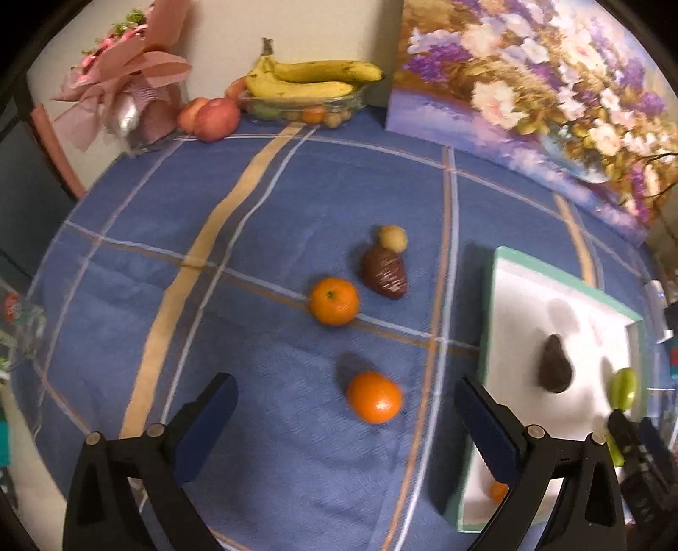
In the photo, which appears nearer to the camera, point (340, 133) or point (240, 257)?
point (240, 257)

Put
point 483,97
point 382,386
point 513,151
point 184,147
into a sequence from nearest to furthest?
1. point 382,386
2. point 483,97
3. point 513,151
4. point 184,147

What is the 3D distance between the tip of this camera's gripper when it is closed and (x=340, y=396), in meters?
0.054

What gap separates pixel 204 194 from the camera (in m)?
0.257

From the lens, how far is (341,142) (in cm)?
30.1

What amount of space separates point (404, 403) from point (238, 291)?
15.7 cm

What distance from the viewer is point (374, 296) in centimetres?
20.6

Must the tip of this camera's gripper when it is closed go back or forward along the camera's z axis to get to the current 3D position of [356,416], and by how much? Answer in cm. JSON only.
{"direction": "forward", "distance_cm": 3.6}

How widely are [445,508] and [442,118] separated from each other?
437mm

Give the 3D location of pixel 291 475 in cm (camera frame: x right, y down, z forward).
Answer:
(-3.5, 12.2, 14.6)

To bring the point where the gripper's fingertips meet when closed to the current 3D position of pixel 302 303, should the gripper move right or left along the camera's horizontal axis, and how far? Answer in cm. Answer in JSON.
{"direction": "left", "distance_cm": 3.1}

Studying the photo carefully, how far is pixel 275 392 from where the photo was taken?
0.564ft

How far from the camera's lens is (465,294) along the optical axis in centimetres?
20.9

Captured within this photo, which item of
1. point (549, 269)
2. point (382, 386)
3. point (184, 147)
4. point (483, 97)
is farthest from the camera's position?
point (184, 147)

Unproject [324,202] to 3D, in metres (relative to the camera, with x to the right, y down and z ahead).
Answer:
(-0.018, -0.096, 0.248)

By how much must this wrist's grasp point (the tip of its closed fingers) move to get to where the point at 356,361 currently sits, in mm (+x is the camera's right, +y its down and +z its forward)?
(10, 11, 53)

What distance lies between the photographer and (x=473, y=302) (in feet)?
0.675

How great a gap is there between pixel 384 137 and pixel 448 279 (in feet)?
0.760

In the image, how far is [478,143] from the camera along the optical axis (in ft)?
0.955

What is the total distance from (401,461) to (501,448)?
0.111m

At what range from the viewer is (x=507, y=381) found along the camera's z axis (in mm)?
174

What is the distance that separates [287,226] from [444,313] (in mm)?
161

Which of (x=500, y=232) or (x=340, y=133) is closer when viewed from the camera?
(x=500, y=232)

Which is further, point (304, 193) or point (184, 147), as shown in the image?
point (184, 147)

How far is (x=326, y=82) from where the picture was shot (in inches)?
10.93

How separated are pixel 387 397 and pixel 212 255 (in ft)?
0.631

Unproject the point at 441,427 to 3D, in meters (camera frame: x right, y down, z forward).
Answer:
(0.072, 0.094, 0.162)
